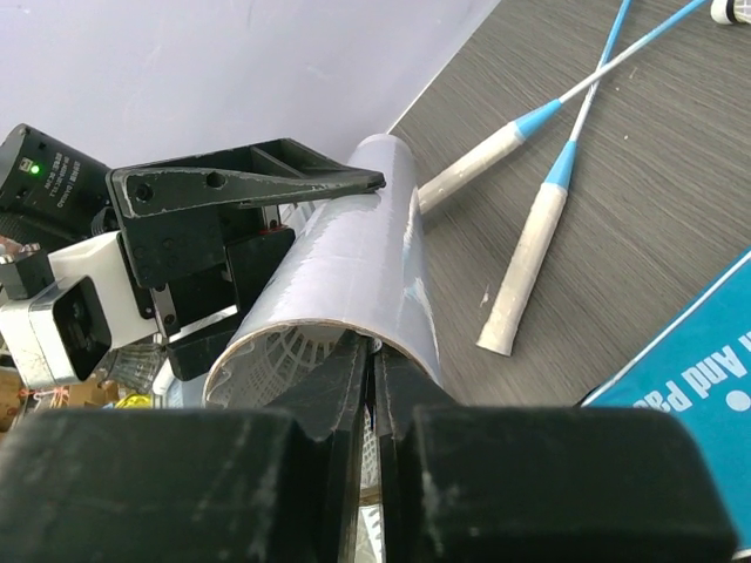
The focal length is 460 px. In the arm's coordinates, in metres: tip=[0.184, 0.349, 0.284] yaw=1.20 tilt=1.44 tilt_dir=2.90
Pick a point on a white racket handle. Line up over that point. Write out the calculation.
White racket handle: at (499, 331)
Going straight down, the gripper lands at: (635, 445)
Offset right in the image ≈ -0.076 m
Offset up in the image ≈ 0.100 m
Image right, in the arm's axes = (cos(yaw), sin(yaw)) = (cos(1.20), sin(1.20)) = (0.362, 0.932)
Image up, in the arm's axes = (-sin(yaw), cos(yaw)) = (-0.932, 0.362)
Move = offset right × image right + offset up × image up = -0.076 × (0.362, 0.932) + 0.100 × (-0.932, 0.362) = (-0.121, -0.035) m
Goal = tip + move = (0.184, 0.349) + (-0.121, -0.035) = (0.063, 0.314) m
Distance to move = √((-0.121)² + (-0.035)²) = 0.126 m
Lined up before the move (within 0.02 m)? 0.126 ≥ 0.02, so no
